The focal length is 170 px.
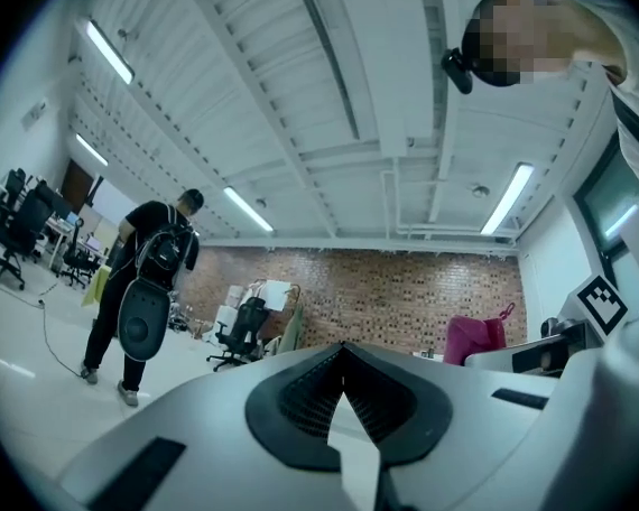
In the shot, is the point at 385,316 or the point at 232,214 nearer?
the point at 385,316

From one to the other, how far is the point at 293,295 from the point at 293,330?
59.3cm

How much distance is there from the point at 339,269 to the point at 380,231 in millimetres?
1120

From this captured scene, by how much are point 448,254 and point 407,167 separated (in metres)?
1.652

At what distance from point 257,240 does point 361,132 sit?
145.79 inches

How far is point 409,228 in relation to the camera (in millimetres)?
2438

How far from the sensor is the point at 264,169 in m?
2.514

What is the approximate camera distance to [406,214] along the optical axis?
254.7cm

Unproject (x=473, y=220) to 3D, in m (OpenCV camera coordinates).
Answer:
(2.475, -0.597, 2.083)

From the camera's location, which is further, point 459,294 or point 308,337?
point 308,337

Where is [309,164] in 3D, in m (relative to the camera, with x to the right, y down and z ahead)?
(-0.152, -1.282, 2.228)

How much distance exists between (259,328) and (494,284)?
3775 mm

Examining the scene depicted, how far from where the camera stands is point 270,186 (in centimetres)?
283.6

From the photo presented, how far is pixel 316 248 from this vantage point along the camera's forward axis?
3533 mm

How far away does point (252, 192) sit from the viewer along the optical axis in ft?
10.130

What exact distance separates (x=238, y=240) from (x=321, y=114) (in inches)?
161.88

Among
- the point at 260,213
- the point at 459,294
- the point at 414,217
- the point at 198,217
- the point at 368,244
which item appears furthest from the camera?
the point at 198,217

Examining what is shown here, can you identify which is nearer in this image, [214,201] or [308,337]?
[308,337]

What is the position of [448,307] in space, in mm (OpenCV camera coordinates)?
(1921, 786, 2050)

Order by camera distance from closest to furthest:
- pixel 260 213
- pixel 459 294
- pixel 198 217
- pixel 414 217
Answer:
pixel 459 294 → pixel 414 217 → pixel 260 213 → pixel 198 217

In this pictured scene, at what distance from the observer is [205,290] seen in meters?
4.387

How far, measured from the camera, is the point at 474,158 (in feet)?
4.375

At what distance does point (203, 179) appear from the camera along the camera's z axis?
302.3cm
